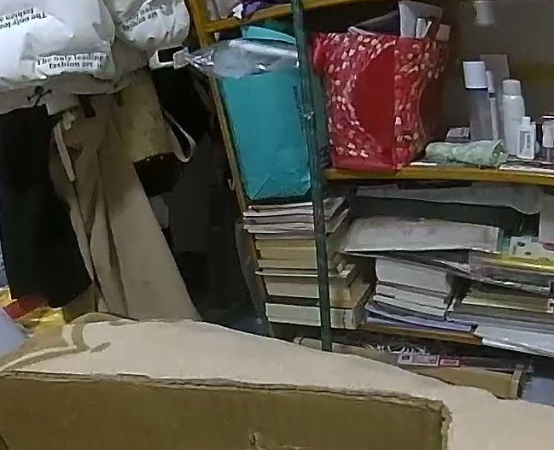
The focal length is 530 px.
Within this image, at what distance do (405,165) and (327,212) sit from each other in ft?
0.579

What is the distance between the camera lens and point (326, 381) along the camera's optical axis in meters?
0.398

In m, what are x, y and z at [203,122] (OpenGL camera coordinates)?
(-0.166, 0.246, -1.226)

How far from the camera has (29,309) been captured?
1113 millimetres

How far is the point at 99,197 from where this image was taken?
110.0 cm

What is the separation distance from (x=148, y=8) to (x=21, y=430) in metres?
0.845

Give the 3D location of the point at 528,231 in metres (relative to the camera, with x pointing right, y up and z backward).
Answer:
(0.473, 0.012, -0.922)

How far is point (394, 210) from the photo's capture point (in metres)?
1.029

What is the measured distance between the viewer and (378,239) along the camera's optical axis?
1.019 metres

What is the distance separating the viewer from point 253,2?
94.9 cm

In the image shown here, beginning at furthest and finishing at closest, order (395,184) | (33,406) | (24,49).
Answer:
(395,184), (24,49), (33,406)

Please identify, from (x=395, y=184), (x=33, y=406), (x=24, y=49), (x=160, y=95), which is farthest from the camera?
(x=160, y=95)

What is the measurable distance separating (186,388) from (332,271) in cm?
83.9

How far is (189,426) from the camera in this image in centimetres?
21.0

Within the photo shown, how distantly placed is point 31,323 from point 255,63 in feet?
2.536

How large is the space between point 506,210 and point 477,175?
4.74 inches

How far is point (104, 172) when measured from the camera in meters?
1.087

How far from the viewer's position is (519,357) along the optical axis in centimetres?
93.1

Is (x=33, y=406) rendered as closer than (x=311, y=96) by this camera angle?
Yes

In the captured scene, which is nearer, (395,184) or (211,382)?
(211,382)

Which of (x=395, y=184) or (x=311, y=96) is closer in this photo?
(x=311, y=96)

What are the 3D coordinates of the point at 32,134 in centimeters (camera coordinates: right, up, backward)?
(-49.2, 21.1, -100.3)

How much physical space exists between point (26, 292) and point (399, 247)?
800 millimetres
